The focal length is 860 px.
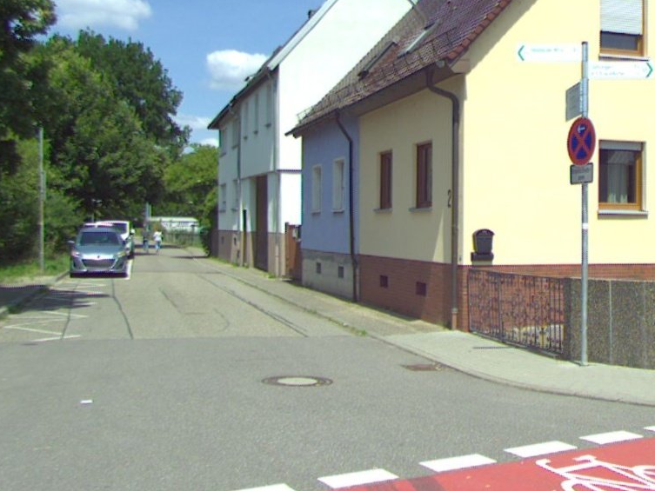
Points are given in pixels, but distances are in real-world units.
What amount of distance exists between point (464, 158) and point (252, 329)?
4.48 meters

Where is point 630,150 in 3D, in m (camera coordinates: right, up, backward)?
(5.55, 1.67, -15.25)

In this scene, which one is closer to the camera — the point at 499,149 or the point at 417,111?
the point at 499,149

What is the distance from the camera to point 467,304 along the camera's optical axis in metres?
14.1

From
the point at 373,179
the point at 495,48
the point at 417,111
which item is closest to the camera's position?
the point at 495,48

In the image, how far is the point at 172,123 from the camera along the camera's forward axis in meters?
76.8

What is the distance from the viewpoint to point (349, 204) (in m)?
20.8

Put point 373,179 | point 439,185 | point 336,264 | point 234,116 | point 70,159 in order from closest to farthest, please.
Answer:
point 439,185 → point 373,179 → point 336,264 → point 234,116 → point 70,159

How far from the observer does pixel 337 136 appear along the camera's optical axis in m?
21.7

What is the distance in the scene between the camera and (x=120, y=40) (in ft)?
246

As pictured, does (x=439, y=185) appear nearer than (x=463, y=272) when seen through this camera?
No

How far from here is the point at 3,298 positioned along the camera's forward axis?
19.2m

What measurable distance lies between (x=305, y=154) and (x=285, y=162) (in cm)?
389

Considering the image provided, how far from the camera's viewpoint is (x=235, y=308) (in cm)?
1854

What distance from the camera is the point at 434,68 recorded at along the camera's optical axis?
14070 mm

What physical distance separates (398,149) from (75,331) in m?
7.01

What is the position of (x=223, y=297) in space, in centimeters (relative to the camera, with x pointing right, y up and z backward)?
(-248, -122, -2156)

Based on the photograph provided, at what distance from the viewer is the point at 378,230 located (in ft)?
61.4

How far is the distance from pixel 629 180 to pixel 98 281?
54.5 ft

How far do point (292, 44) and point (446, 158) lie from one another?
1517 centimetres

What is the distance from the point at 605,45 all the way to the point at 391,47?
713 cm

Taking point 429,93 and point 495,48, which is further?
point 429,93

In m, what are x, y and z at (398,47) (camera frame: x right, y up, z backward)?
(1.70, 4.51, -20.22)
